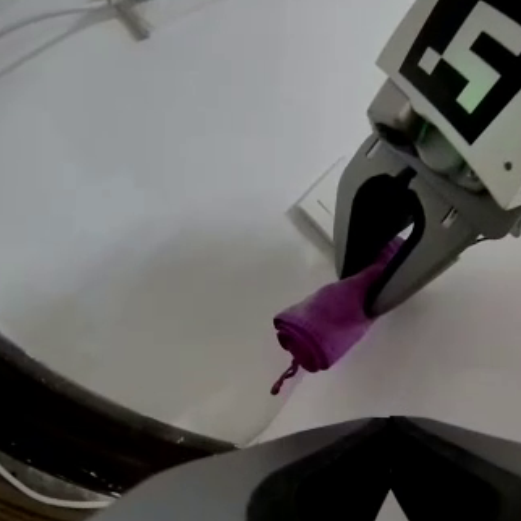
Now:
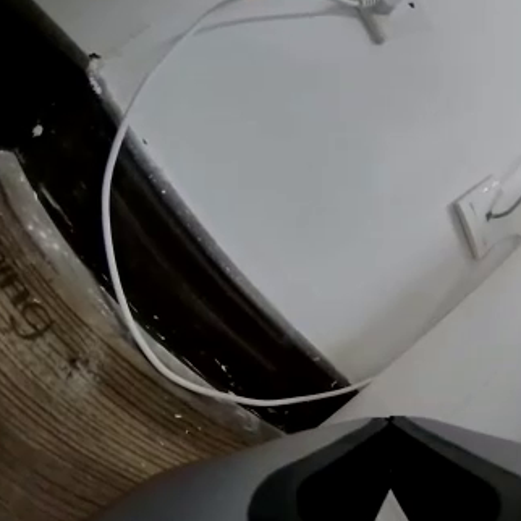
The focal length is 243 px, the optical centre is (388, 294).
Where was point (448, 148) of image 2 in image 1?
[270, 136]
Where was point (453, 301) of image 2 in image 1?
hidden
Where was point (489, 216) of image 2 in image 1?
hidden
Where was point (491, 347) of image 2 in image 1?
[376, 380]
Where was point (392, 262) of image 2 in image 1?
[227, 307]
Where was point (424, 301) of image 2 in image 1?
hidden
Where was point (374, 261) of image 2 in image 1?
[202, 313]
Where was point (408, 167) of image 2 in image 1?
[211, 180]
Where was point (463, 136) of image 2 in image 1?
[290, 116]
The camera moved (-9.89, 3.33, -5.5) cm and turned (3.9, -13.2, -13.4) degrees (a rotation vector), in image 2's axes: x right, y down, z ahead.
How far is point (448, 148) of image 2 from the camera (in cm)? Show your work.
In image 1: (270, 136)
Lens distortion: too large to triangulate
Depth ≈ 26.3 cm
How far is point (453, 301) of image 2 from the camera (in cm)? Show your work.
In image 1: hidden, so can't triangulate
Depth ≈ 33.6 cm
